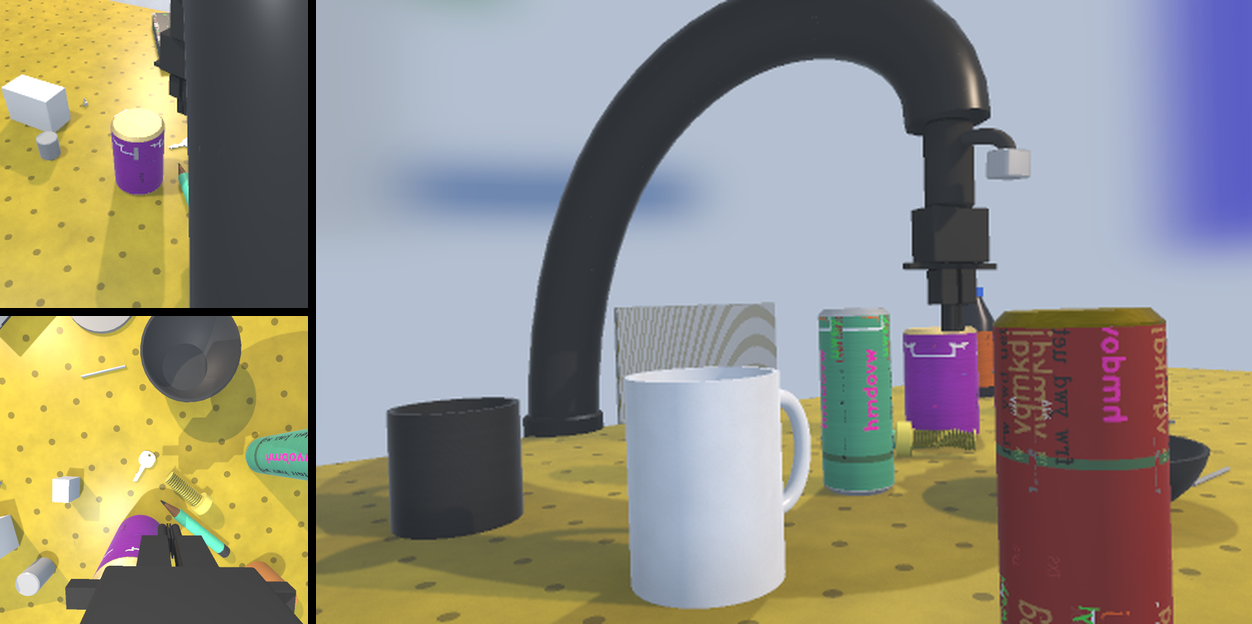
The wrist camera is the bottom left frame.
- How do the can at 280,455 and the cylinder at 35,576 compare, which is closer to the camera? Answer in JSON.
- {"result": "can"}
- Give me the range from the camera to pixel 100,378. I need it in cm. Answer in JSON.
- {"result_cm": 22.7}
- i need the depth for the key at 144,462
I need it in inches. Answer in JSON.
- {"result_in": 9.2}
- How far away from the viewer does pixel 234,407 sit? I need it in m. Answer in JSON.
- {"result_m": 0.229}
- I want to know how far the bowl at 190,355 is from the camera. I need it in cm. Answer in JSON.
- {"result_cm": 22.0}
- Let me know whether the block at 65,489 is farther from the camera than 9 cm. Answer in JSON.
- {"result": true}
